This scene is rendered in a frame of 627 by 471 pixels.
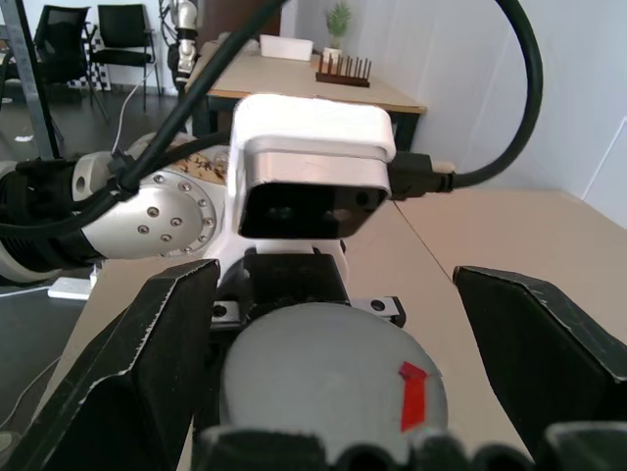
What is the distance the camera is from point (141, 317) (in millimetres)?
66

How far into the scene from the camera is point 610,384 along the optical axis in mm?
58

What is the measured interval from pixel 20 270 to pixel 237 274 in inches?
6.34

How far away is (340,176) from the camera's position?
0.328ft

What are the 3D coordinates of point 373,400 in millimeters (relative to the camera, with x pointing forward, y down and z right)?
(79, 34, 13)

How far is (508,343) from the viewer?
79mm

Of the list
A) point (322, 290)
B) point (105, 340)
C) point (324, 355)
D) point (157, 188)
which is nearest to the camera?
point (105, 340)

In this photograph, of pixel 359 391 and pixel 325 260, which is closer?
pixel 359 391

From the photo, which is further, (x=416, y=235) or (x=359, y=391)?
(x=416, y=235)

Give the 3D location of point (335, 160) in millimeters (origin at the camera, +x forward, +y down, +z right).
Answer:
(102, -20, 7)

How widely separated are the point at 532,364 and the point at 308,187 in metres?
0.062

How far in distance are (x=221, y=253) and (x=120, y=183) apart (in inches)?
1.79

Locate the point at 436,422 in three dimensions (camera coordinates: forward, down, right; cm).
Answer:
(7.7, 3.7, 2.5)

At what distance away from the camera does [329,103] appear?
105mm

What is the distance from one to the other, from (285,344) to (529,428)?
0.052m

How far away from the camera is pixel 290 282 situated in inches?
5.17

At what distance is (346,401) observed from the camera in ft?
0.259

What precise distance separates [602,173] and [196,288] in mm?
834

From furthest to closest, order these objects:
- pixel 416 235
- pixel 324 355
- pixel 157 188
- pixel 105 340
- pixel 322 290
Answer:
pixel 416 235
pixel 157 188
pixel 322 290
pixel 324 355
pixel 105 340

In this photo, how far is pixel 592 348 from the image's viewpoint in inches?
2.38

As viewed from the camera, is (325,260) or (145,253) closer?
(325,260)

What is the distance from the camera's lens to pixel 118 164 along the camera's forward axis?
0.148m
